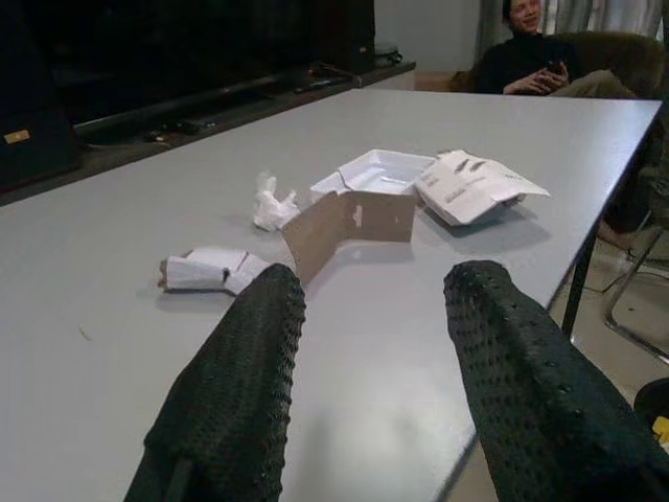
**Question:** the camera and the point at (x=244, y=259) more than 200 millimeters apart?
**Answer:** yes

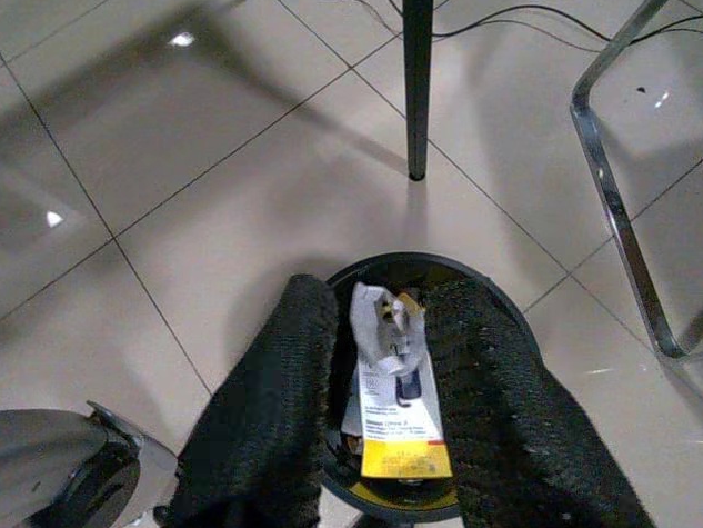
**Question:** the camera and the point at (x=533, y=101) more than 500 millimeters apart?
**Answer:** yes

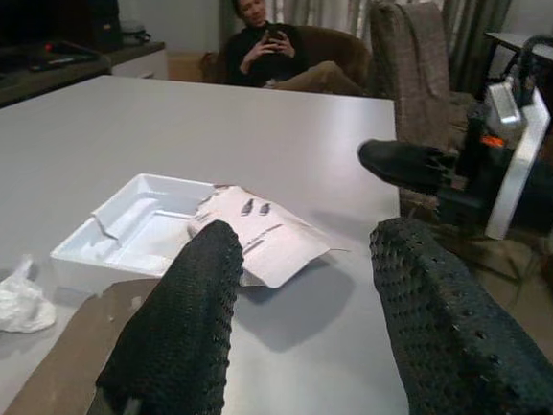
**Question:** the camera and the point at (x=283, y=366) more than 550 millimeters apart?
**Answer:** no

